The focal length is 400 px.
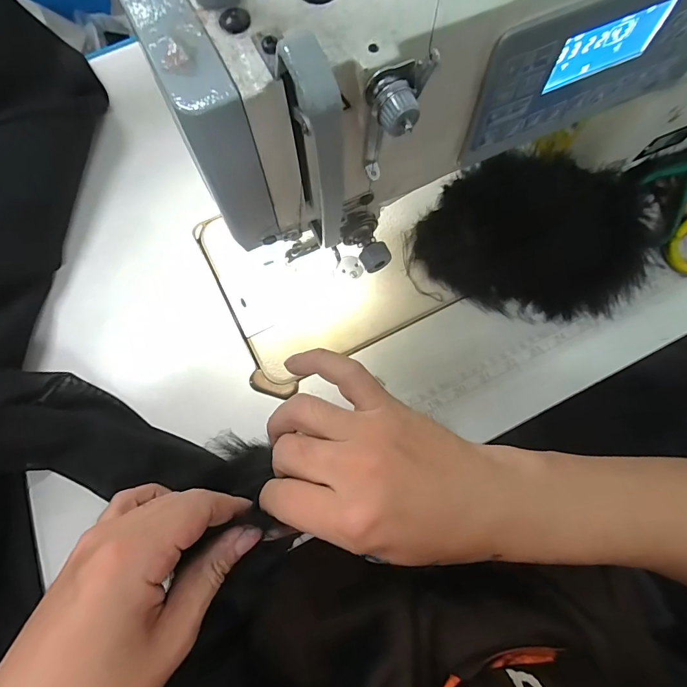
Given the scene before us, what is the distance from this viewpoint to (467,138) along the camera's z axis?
21.5 cm

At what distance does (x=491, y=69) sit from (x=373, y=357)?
217mm

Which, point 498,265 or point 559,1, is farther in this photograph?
point 498,265

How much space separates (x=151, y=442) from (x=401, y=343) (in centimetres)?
22.4

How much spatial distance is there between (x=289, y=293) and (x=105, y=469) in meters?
0.209

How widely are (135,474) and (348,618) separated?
22.5cm

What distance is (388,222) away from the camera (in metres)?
0.385

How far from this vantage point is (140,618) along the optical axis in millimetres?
174

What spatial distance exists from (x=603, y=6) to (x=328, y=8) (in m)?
0.120

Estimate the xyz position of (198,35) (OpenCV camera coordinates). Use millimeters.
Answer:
(-54, -114, 150)

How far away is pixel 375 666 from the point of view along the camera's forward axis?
13.47 inches

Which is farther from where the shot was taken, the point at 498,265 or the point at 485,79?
the point at 498,265

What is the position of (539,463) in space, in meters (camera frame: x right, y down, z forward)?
(0.108, 0.066, 0.225)

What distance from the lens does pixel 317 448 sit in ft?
0.700

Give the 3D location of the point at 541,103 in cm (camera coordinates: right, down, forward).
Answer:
(10.1, -12.3, 21.4)

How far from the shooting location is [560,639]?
377 millimetres

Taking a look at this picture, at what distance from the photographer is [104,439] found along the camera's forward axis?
312mm

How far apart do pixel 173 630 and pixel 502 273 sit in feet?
1.149

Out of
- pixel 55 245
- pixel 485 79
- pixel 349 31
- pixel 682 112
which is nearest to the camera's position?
pixel 349 31

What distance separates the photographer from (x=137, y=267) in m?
0.372

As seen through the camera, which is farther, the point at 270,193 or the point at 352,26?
the point at 270,193

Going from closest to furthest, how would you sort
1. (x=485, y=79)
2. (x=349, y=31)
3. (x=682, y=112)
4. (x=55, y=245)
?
(x=349, y=31) < (x=485, y=79) < (x=682, y=112) < (x=55, y=245)

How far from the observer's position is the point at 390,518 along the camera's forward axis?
190mm
